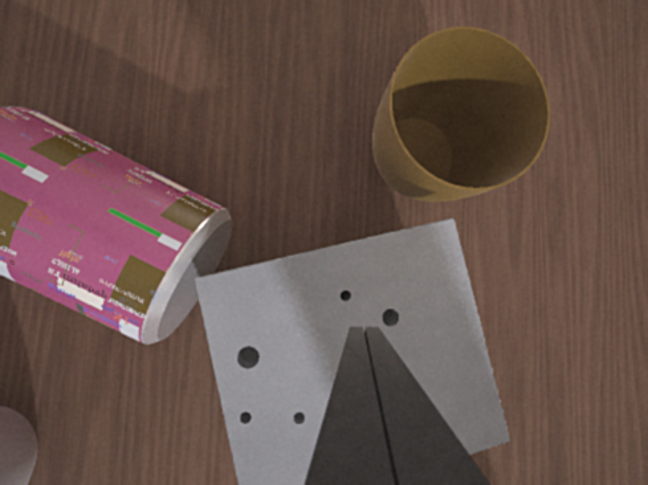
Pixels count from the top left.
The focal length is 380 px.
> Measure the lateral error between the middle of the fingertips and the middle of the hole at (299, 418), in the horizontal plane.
approx. 43 mm
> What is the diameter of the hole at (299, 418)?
approx. 5 mm
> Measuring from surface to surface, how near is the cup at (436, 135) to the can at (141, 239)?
approx. 83 mm
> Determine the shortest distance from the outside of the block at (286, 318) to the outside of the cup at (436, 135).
approx. 12 mm
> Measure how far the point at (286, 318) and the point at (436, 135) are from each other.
approx. 158 mm
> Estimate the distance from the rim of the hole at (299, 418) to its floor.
approx. 4 mm
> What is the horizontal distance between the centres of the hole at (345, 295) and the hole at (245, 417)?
approx. 62 mm
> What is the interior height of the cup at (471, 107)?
approx. 77 mm
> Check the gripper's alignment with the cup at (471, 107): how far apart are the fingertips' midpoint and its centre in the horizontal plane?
approx. 107 mm
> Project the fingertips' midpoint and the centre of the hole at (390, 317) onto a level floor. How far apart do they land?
approx. 16 mm
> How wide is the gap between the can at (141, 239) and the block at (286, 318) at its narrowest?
approx. 6 mm
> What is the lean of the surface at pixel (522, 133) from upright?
approx. 1 degree
